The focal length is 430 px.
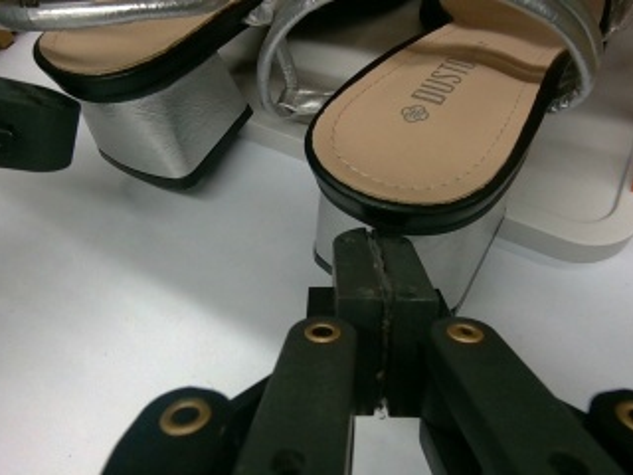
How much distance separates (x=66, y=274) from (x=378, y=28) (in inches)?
7.20

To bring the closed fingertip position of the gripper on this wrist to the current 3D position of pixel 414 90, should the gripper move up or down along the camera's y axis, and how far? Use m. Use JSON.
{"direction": "up", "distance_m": 0.048}

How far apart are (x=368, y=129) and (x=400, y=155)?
0.011m

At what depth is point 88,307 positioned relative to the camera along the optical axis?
0.166 meters

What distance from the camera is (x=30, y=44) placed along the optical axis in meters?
0.263

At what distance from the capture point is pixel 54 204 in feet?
0.638

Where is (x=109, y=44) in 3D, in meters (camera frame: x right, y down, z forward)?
(-0.067, -0.063, 0.142)

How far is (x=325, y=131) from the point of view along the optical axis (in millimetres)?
104

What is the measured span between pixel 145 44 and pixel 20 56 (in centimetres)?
17.4

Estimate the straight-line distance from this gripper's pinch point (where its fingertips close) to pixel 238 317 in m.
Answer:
0.063

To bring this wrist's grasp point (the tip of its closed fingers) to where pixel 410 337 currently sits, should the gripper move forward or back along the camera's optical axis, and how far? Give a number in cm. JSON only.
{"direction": "back", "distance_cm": 3.9}

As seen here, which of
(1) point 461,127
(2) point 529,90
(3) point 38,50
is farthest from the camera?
(3) point 38,50

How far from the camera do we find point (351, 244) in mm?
89

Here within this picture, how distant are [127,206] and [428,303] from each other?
0.156 m

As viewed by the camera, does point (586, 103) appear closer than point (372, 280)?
No

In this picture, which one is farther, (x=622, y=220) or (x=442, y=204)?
(x=622, y=220)

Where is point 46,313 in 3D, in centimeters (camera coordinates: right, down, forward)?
(-10.3, 2.9, 16.6)

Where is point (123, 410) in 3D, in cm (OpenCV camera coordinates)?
(-6.4, 5.8, 14.4)

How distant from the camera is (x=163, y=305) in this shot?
0.162 metres

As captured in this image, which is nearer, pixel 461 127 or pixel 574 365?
pixel 461 127

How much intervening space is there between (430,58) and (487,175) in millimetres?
52

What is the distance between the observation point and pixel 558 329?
138mm

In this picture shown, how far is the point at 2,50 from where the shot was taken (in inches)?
10.36

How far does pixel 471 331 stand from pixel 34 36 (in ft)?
1.023

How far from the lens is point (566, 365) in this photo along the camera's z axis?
132 millimetres

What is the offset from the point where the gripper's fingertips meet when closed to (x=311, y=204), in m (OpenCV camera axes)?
(-0.015, -0.022, 0.065)

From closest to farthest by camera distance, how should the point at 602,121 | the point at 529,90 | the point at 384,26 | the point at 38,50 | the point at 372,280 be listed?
the point at 372,280
the point at 529,90
the point at 38,50
the point at 602,121
the point at 384,26
